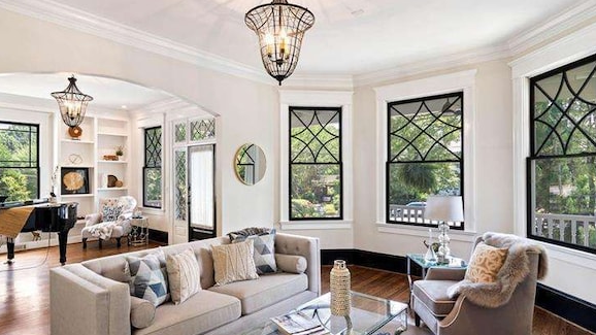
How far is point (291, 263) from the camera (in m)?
3.600
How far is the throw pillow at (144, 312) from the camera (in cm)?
225.8
